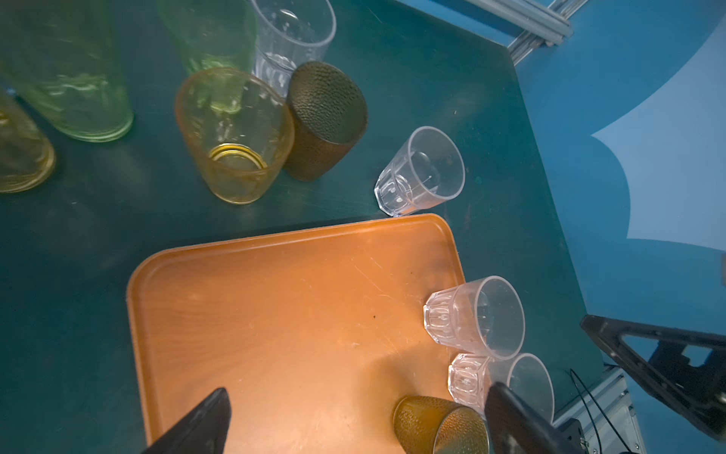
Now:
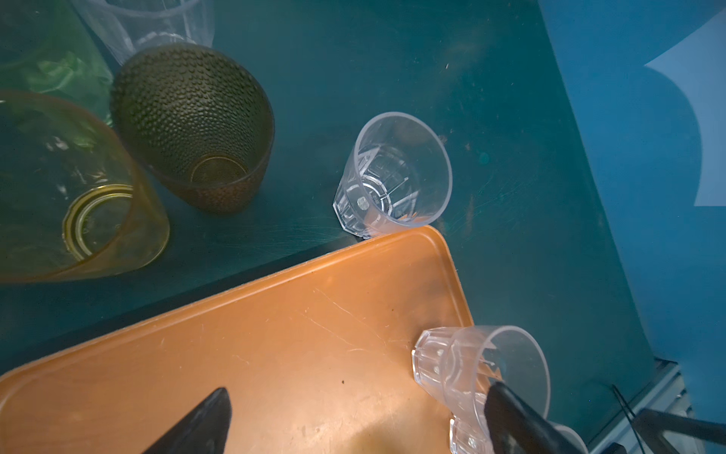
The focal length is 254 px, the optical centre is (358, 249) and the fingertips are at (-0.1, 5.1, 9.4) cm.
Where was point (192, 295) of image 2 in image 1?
[278, 229]
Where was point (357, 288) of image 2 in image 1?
[388, 251]
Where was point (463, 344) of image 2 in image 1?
[463, 291]
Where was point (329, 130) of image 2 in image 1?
[375, 139]
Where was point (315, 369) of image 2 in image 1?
[355, 302]
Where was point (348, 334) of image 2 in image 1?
[379, 283]
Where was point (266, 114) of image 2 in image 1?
[362, 112]
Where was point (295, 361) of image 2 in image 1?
[342, 293]
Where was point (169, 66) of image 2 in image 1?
[314, 74]
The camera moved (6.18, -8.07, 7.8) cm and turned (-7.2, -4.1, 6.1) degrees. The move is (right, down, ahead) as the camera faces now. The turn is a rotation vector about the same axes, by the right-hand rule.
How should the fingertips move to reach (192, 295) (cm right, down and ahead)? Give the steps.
In image 1: (278, 229)
Lens distortion: small
Without the rotation = (278, 229) rotated by (7.2, 4.1, -6.1) degrees = (293, 205)
Disparity in x = 293 − 192 = 101 px
Pixels from centre = 293 − 358 = -65 px
Depth = (focal length × move right − pixels from centre × move ahead) / disparity = (254 × 6.18 − (-65) × 7.8) / 101 = (1569.72 − (-507)) / 101 = 2076.72 / 101 = 20.6 cm
Right of the camera ≈ -13.4 cm
Down from the camera ≈ 3.4 cm
From the fingertips = (right, down, depth) − fingertips = (-13.4, 3.4, 20.6) − (-0.1, 5.1, 9.4) = (-13.3, -1.7, 11.2) cm
If I closed now, would that point be between the fingertips? no
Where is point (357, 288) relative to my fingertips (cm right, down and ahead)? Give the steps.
In image 1: (388, 251)
Lens distortion: small
Without the rotation = (388, 251) rotated by (7.2, 4.1, -6.1) degrees = (405, 215)
Disparity in y = 215 − 288 = -73 px
Pixels from centre = 215 − 249 = -34 px
Depth = (focal length × move down − pixels from centre × move ahead) / disparity = (254 × (-8.07) − (-34) × 7.8) / (-73) = (-2049.78 − (-265.2)) / (-73) = -1784.58 / (-73) = 24.4 cm
Right of the camera ≈ 0.0 cm
Down from the camera ≈ 3.5 cm
From the fingertips = (right, down, depth) − fingertips = (0.0, 3.5, 24.4) − (-0.1, 5.1, 9.4) = (0.1, -1.6, 15.0) cm
If I closed now, would that point be between the fingertips? no
